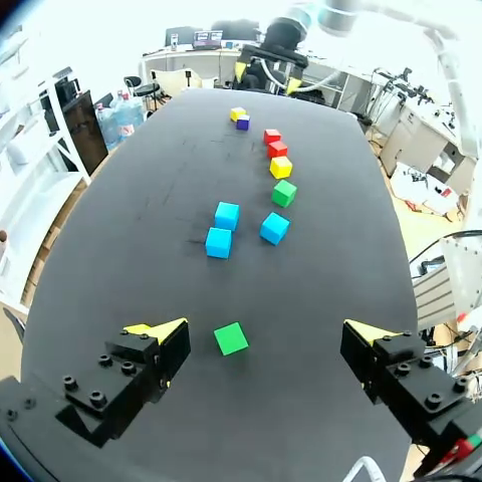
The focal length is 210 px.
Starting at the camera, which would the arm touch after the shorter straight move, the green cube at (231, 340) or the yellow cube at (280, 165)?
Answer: the green cube
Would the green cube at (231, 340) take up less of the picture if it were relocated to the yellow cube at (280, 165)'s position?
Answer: yes
